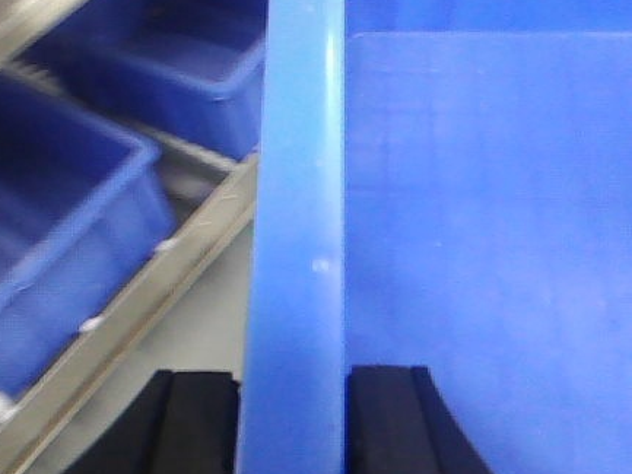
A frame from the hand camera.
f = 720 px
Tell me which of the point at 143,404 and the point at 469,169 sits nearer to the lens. point at 143,404
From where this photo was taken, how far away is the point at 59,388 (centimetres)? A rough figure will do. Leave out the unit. 93
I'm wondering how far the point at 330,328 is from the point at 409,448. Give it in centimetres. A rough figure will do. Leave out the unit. 2
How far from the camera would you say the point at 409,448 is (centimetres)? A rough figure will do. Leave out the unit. 9
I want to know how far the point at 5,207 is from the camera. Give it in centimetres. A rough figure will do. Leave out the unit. 106
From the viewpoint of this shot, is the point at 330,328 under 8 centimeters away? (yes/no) no
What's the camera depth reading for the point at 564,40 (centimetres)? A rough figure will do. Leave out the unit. 34
